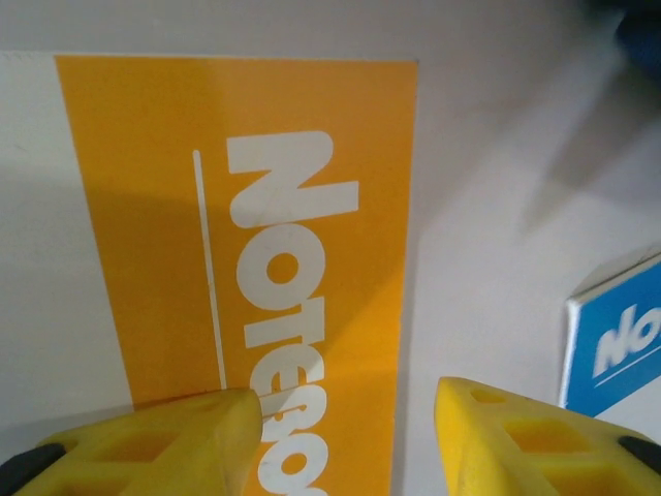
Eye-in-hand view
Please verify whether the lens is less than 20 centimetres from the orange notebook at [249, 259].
Yes
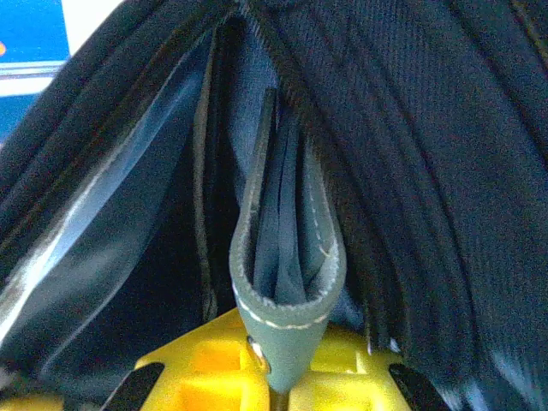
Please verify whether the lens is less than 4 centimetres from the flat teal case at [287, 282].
No
